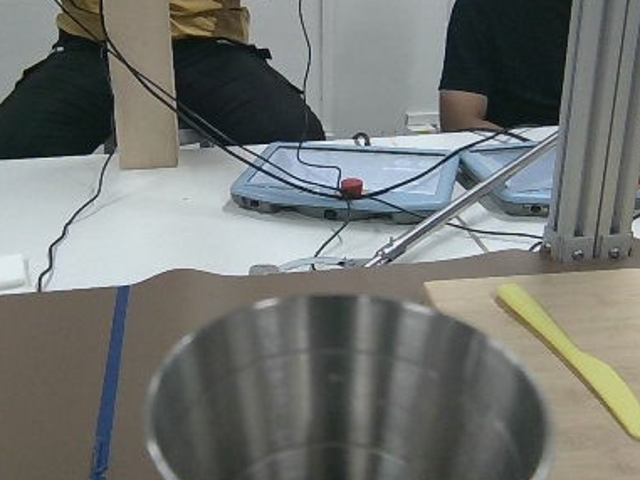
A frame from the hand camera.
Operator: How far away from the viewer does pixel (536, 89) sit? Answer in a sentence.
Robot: It's about 5.3 feet away.
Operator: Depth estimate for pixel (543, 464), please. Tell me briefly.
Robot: Maybe 0.6 feet.
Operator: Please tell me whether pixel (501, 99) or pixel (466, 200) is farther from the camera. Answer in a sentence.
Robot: That's pixel (501, 99).
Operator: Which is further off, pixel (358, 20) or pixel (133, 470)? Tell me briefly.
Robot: Pixel (358, 20), I'd say.
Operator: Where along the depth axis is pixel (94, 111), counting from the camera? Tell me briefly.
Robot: 4.7 feet or so.
